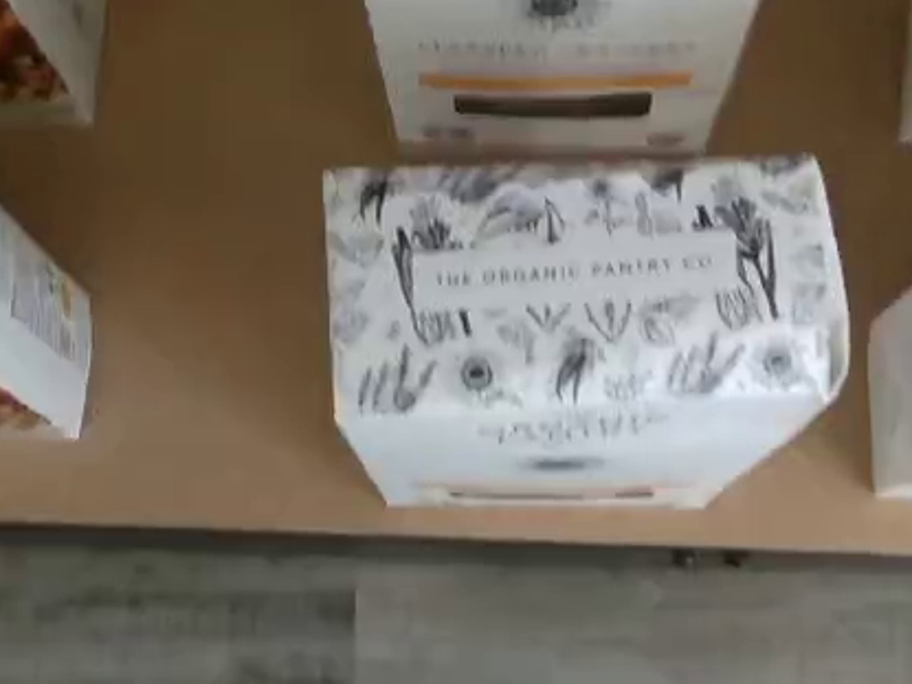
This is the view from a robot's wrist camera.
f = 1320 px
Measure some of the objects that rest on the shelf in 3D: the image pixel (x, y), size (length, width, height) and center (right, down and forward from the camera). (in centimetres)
white patterned box: [649, 337], [12.2, 6.5, 19.3], [3.2, 1.2, 41.1] cm

